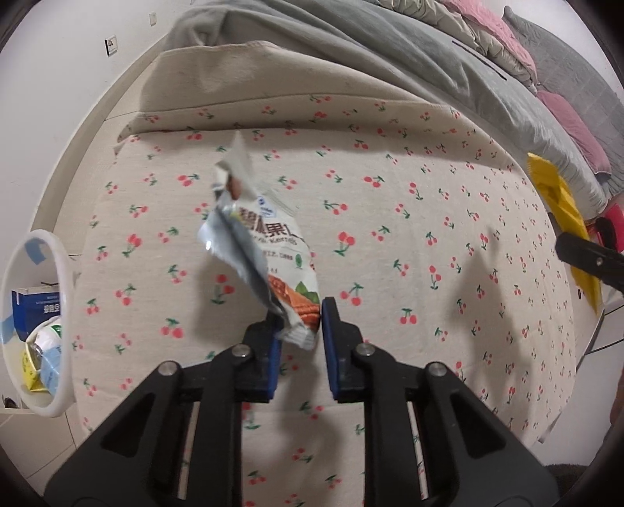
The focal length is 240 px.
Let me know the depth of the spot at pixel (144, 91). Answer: 14.8 cm
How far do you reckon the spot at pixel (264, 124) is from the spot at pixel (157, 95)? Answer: 10.3 cm
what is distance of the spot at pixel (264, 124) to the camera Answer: 19.4 cm
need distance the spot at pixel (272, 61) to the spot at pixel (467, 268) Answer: 22.6 cm
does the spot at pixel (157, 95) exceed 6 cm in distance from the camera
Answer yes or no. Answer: yes
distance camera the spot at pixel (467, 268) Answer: 16.8 cm
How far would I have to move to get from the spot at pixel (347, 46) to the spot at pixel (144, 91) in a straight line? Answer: 18.2 cm
